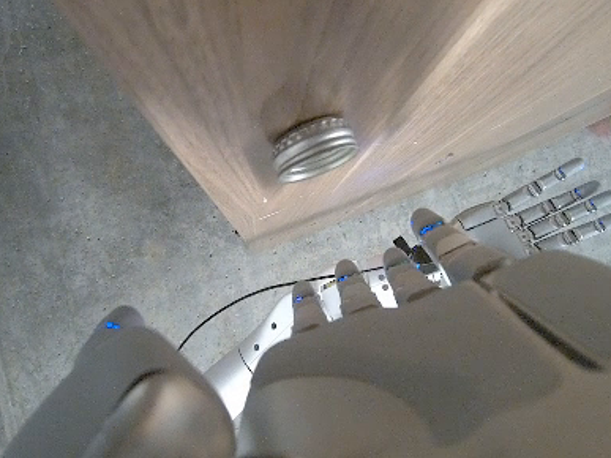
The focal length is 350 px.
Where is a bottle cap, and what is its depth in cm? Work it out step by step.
Location: (314, 150)
Edges: (273, 163), (352, 131)
Span in the image = √((352 - 273)² + (163 - 131)²) = 85 px
True span ≈ 3.5 cm
Depth = focal length × true span / span in the image = 350 × 3.5 / 85 = 14.4 cm
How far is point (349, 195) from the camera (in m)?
0.431
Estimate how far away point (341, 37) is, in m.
0.096
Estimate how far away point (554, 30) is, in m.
0.147
